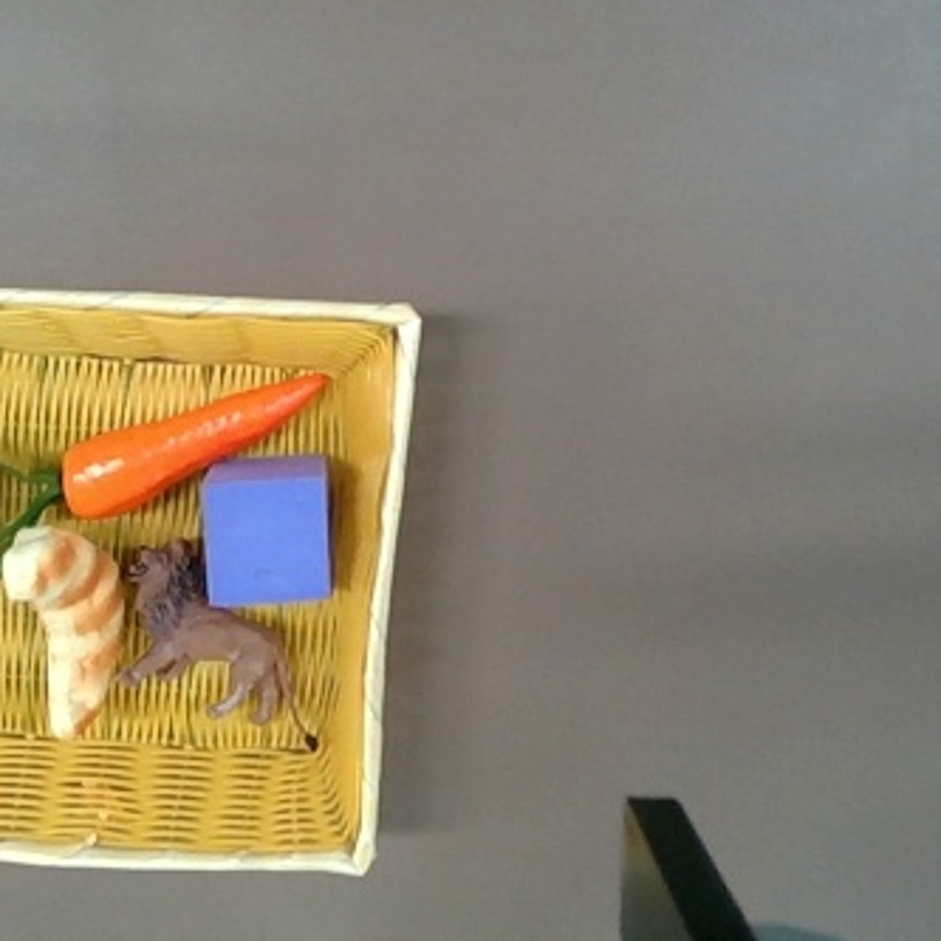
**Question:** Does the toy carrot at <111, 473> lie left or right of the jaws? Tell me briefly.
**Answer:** I'd say left.

